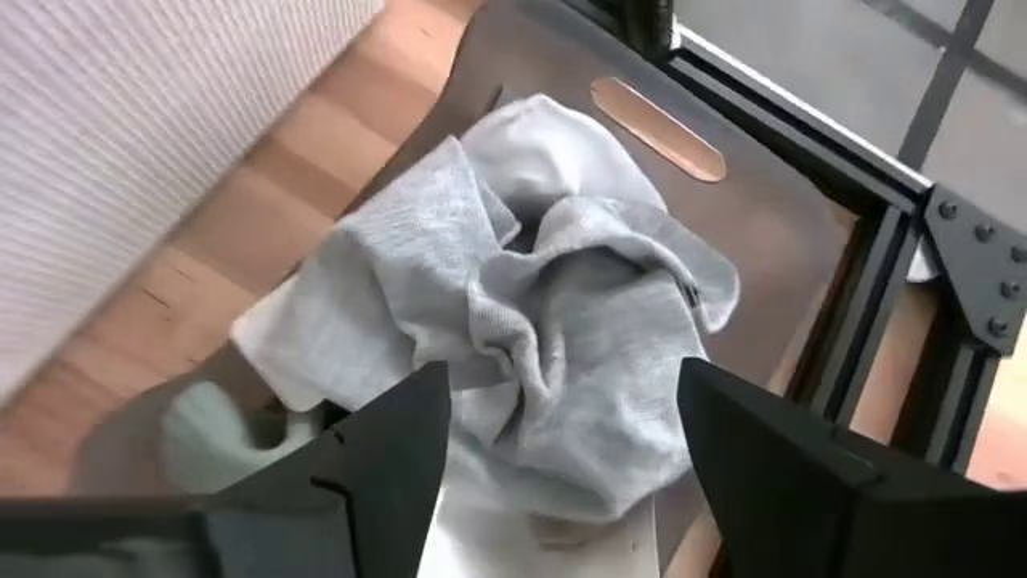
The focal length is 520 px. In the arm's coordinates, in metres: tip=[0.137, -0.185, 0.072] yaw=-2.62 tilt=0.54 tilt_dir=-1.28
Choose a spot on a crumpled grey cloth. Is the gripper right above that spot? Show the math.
Crumpled grey cloth: at (546, 305)
Going straight down, the gripper lands at: (540, 375)
Gap right in the image ≈ 0.003 m
Gap up in the image ≈ 0.020 m
Image right, in the arm's axes = (cos(yaw), sin(yaw)) = (cos(-2.62), sin(-2.62)) = (-0.867, -0.498)
Image up, in the arm's axes = (-sin(yaw), cos(yaw)) = (0.498, -0.867)
Move = gap right * image right + gap up * image up = 0.003 * (-0.867, -0.498) + 0.020 * (0.498, -0.867) = (0.007, -0.019) m
New position = tip + move = (0.137, -0.185) + (0.007, -0.019) = (0.144, -0.204) m
Length of the move = sqrt(0.007^2 + (-0.019)^2) = 0.02025 m
Lined up (within 0.02 m)? 0.02025 >= 0.02, so no
